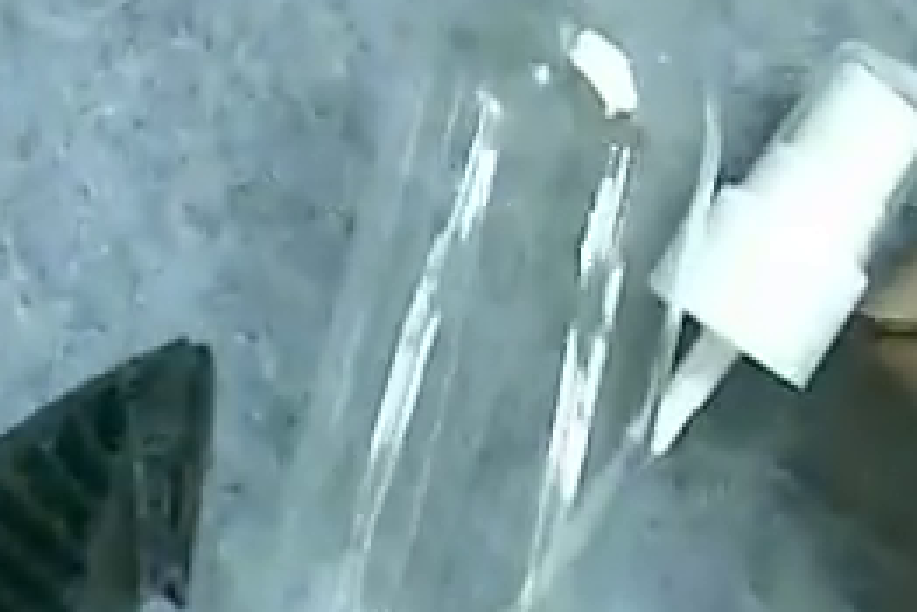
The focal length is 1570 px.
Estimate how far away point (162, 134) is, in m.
0.215
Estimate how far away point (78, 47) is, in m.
0.216
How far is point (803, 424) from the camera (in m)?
0.211
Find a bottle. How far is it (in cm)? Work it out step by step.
Pixel: (474, 407)
Opposite edges: (346, 280), (618, 345)
Apparent span = sqrt((618 - 346)**2 + (345 - 280)**2) = 280 px
True span ~ 3.8 cm
Distance from the camera = focal length * true span / apparent span = 1570 * 3.8 / 280 = 21.3 cm
